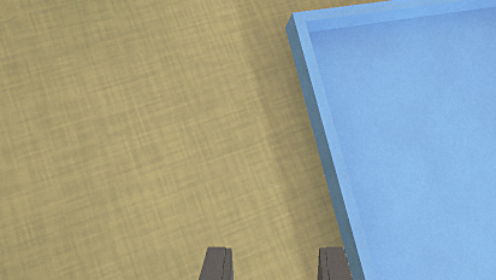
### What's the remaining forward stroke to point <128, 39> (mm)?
142

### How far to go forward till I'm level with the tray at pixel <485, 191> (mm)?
114

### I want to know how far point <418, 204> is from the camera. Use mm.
279

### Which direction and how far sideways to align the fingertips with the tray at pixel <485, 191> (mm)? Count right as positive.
124

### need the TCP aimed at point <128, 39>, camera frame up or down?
up

